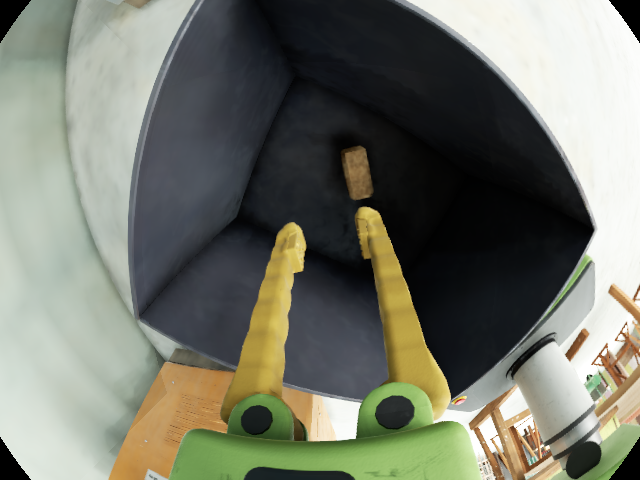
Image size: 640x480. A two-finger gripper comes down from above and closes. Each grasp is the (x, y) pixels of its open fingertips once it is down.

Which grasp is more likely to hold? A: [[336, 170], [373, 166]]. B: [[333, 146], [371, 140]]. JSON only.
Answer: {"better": "A", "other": "off_balance"}

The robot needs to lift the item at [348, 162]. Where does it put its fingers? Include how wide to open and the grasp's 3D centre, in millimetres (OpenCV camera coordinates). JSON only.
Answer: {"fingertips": [[339, 175], [372, 168]], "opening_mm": 66, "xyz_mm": [68, -129, 411]}

